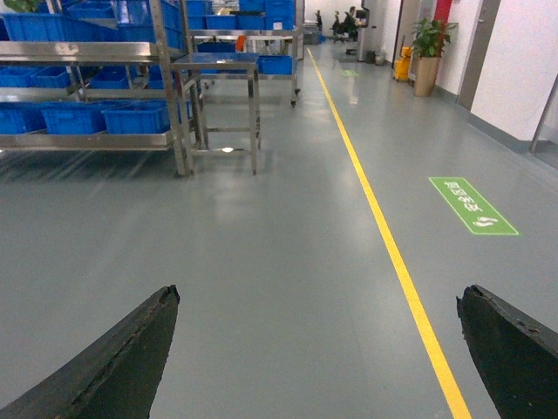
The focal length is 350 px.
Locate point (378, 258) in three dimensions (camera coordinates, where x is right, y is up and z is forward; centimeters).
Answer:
(46.8, -20.7, 174.3)

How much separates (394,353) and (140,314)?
134.4 cm

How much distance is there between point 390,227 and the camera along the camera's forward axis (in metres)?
2.00

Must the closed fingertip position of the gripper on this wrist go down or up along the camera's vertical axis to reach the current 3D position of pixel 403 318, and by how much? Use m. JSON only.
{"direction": "down", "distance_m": 0.385}

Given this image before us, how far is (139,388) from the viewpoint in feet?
0.26

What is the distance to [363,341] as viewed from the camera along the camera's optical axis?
1.31 meters

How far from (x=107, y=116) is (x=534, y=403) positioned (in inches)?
101.73

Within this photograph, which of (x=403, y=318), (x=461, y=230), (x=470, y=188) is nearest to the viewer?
(x=403, y=318)

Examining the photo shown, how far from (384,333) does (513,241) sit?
1061 millimetres

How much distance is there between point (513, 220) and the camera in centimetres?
208.0

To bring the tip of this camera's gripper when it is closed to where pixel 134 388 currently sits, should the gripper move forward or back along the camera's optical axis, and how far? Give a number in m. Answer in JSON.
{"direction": "back", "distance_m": 0.025}

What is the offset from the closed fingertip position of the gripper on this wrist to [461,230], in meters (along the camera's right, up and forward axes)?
(0.993, -0.049, 1.875)

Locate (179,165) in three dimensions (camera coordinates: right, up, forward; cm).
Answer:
(-76.8, 37.8, 253.6)

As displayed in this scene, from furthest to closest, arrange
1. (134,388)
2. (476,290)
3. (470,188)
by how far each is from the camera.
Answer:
(470,188), (476,290), (134,388)

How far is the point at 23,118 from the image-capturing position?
7.627ft

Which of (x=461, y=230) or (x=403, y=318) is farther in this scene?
(x=461, y=230)

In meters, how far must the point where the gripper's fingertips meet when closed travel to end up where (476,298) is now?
0.04

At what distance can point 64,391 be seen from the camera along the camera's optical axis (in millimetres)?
62

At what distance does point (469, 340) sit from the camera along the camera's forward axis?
96mm

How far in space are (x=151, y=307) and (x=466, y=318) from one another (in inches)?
3.35

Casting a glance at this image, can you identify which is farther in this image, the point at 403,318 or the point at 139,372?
the point at 403,318

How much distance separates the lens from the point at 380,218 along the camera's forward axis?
6.820ft

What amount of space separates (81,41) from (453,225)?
255.7 cm

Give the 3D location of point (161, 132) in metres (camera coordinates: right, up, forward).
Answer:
(-0.842, 0.583, 2.384)

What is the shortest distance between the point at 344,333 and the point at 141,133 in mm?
1817

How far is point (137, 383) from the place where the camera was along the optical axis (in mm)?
78
